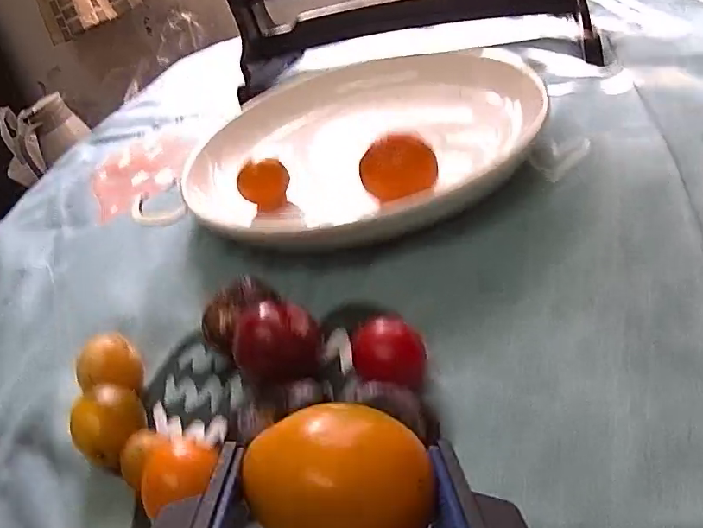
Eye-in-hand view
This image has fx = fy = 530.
### A robot reported the small orange fruit at (398, 165) as the less distant object compared with the tomato at (336, 481). Was that report accurate?
No.

### Which direction of camera yaw, left or right, would bring the white oval plate at (479, 106) closer to the middle of the image?
Right.

